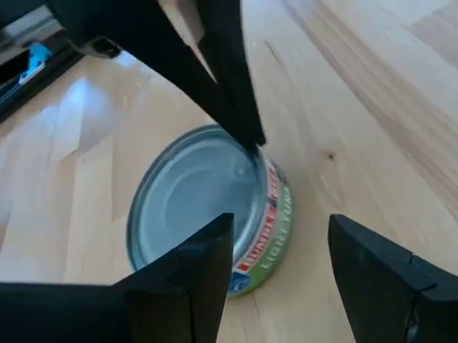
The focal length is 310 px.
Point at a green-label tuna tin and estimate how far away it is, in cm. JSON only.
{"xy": [207, 180], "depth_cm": 15.0}
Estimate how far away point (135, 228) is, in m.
0.158
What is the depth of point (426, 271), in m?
0.065
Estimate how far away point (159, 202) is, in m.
0.158
